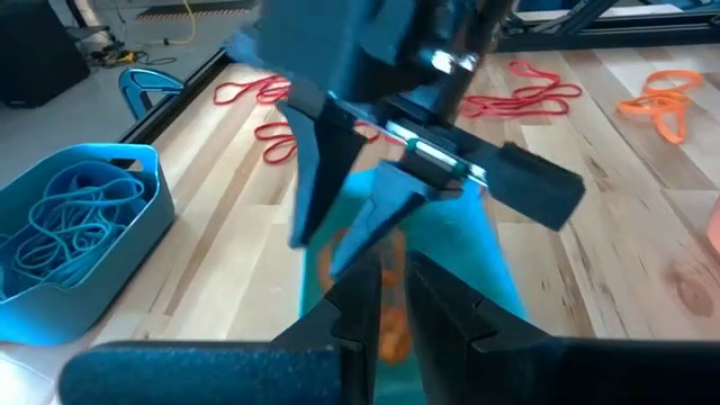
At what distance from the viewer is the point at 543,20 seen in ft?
1.77

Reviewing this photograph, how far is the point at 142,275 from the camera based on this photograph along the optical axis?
27.1cm

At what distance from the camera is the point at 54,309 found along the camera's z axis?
0.21m

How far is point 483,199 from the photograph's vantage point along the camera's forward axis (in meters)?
0.30

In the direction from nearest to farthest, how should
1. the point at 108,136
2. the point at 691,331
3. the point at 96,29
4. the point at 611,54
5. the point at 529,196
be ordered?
the point at 529,196 < the point at 691,331 < the point at 611,54 < the point at 108,136 < the point at 96,29

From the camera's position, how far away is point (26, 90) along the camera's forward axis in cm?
256.1

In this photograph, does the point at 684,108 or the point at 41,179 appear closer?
the point at 41,179

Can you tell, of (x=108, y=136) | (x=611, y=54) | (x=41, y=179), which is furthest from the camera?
(x=108, y=136)

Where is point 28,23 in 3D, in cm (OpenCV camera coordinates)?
(-231.4, -126.4, 251.0)

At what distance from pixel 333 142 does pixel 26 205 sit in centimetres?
25.4

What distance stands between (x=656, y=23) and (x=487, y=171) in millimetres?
579

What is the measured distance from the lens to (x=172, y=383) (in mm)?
36

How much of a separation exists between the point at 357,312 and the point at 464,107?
389mm

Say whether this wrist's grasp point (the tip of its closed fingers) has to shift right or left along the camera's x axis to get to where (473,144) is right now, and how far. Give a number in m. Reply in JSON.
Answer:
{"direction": "right", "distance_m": 0.038}

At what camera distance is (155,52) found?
3290mm

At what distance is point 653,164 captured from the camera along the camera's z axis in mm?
314

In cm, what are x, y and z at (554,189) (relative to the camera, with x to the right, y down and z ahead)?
(6.5, -0.5, 12.3)

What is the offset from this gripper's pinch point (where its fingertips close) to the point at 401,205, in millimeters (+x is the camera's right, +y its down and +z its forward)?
(7, -19, 51)

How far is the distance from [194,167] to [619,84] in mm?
487

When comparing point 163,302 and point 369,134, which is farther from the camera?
point 369,134

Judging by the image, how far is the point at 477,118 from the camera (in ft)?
1.29

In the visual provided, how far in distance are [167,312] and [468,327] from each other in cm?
24.3

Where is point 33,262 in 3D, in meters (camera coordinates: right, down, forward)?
(-0.228, 0.040, 0.249)

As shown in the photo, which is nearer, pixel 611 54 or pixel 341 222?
pixel 341 222

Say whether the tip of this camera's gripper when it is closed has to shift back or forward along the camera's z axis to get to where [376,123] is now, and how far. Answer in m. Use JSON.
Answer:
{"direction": "forward", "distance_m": 0.069}

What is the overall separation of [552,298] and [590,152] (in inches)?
6.89

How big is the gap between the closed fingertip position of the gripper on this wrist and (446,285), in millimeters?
30
